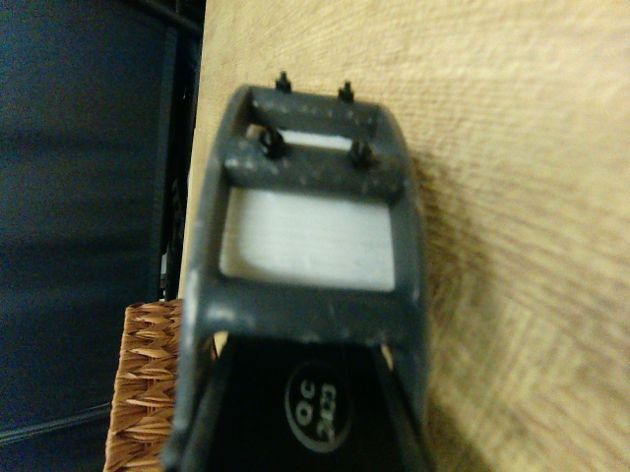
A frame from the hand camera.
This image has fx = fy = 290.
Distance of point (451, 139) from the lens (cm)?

6.7 centimetres.

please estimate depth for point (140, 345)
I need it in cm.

24.4 centimetres.

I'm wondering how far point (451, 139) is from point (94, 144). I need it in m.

0.611 metres.

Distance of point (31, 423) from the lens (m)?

0.552 metres.

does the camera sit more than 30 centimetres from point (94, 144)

Yes.

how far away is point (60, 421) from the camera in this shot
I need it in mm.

576 millimetres.

